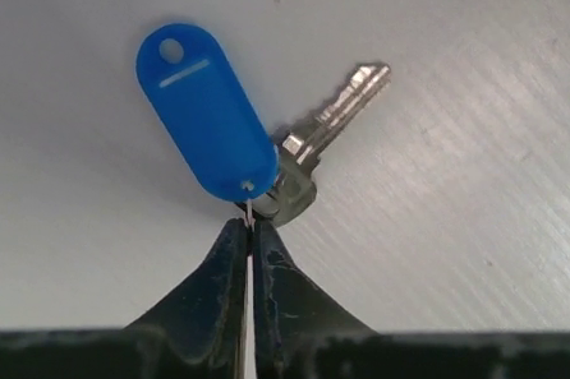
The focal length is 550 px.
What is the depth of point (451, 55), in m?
0.130
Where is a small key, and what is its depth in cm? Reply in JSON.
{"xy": [288, 198], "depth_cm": 14.8}
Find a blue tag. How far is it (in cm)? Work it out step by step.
Location: (191, 86)
Endpoints: (160, 29), (252, 197)
Size in the image = √((252 - 160)² + (197 - 29)²) = 192 px
Physical size ≈ 4.8 cm
Distance = focal length · physical size / size in the image = 550 · 4.8 / 192 = 13.8 cm
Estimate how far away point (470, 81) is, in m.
0.132
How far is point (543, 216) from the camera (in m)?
0.149
